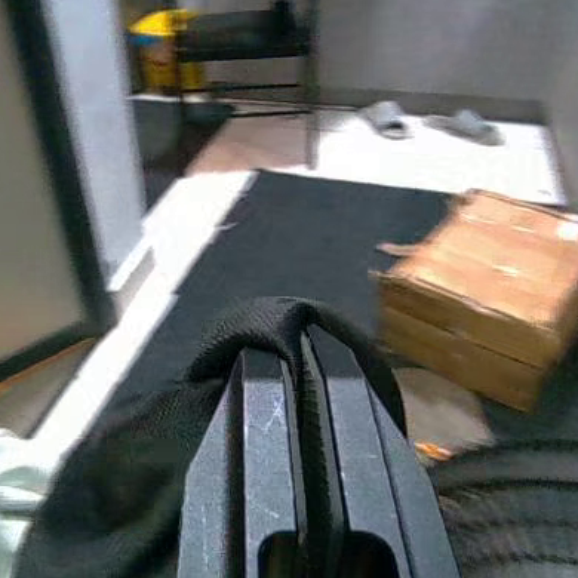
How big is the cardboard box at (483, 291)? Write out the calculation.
Actual size ≈ 35.8 cm
Endpoints: (447, 375), (522, 202)
Size in the image = √((522 − 447)² + (375 − 202)²) = 189 px
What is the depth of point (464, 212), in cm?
115.2
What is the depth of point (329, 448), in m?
0.077
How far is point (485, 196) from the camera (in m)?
1.169
